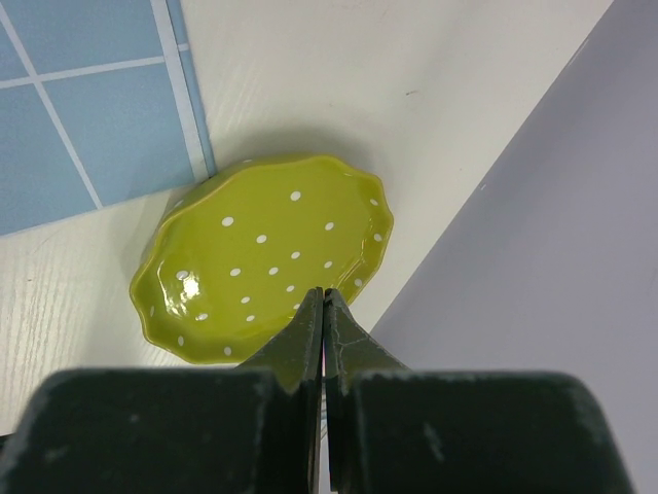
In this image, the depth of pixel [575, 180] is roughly 38.7 centimeters.
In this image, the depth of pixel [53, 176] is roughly 19.3 centimeters.
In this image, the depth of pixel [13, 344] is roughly 24.4 centimeters.
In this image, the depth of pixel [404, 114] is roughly 28.1 centimeters.
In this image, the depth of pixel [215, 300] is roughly 29.4 centimeters.
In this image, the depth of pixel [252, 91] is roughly 21.5 centimeters.
